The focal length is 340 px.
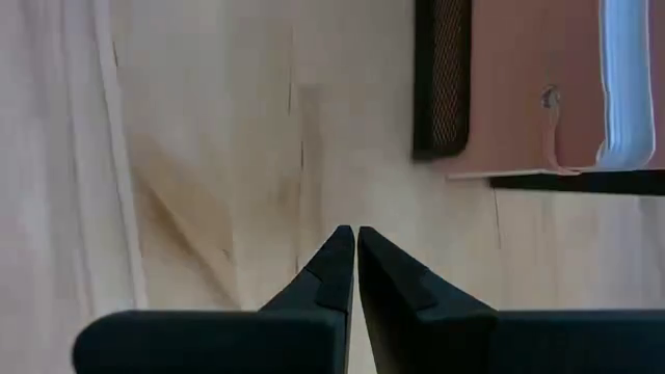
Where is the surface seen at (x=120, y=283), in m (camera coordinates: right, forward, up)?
(-0.107, 0.171, -0.049)

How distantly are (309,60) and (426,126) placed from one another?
8.3 centimetres

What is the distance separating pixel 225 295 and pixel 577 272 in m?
0.26

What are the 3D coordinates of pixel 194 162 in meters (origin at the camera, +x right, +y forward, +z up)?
(-0.073, 0.180, 0.013)

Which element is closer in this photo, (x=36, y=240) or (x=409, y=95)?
(x=36, y=240)

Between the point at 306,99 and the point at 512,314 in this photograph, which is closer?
the point at 512,314

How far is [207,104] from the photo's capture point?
181mm

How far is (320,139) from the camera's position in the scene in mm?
200

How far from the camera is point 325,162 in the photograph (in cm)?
20.1

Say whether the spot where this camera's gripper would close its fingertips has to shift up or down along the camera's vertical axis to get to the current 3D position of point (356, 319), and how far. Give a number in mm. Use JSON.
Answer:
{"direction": "down", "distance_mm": 64}

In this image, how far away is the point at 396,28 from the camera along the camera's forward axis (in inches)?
8.38

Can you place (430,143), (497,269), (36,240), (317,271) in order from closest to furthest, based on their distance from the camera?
(317,271) < (36,240) < (430,143) < (497,269)

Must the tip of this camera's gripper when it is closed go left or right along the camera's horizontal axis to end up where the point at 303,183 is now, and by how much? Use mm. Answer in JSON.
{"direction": "left", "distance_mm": 26}

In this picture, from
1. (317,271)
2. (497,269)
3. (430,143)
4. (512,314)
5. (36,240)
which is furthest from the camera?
(497,269)

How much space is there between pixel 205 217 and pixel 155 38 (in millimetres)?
96

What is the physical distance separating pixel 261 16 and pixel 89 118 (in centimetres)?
10.4

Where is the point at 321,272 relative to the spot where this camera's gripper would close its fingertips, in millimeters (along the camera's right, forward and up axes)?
(-13, -36, 0)

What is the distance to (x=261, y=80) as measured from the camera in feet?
0.62

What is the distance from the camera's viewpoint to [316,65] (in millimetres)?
198

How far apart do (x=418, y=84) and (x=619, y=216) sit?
0.683 feet

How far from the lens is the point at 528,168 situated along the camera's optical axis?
13.7 cm

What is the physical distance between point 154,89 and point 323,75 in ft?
0.30

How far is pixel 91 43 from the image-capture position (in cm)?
16.5

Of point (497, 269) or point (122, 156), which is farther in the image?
point (497, 269)

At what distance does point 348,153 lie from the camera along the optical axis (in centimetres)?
20.5

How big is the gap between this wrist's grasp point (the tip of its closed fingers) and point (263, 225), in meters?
0.10

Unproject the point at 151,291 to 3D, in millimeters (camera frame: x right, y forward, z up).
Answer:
(-94, 175, -55)
